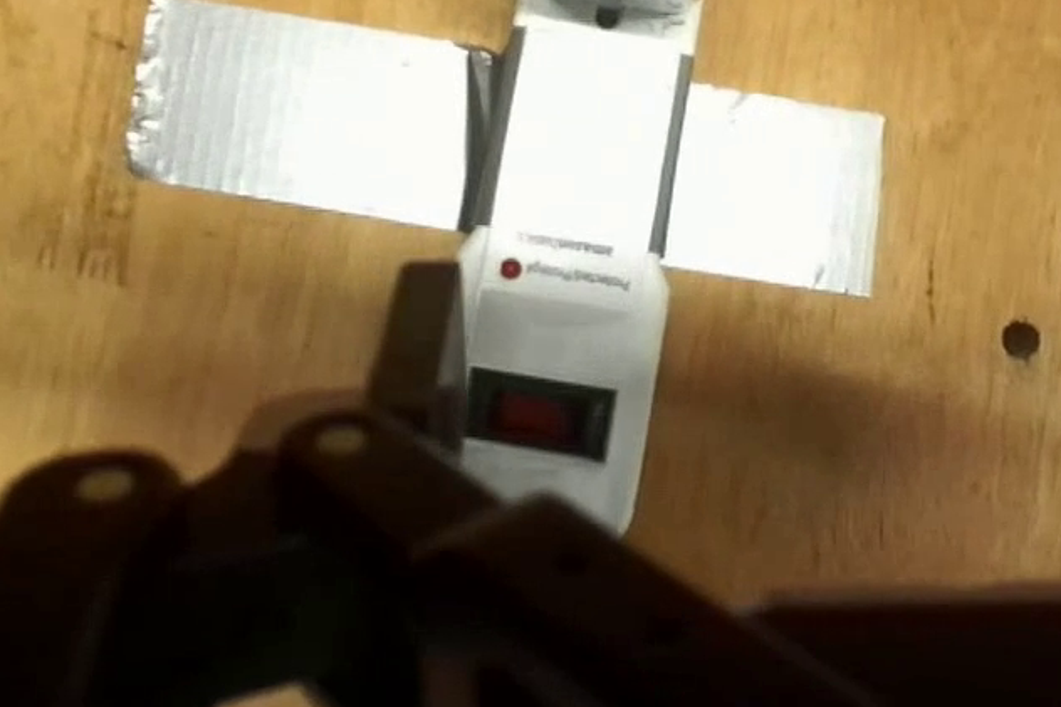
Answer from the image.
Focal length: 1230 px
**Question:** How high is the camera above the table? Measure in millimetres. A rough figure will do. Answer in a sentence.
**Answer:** It's 314 millimeters up.

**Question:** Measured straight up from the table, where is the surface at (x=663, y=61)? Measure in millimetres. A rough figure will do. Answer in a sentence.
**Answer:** It's 29 millimeters up.

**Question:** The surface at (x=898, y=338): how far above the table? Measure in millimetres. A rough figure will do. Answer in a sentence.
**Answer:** Its height is 0 millimeters.

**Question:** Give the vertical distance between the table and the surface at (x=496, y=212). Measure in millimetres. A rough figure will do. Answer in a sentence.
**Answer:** Its height is 28 millimeters.

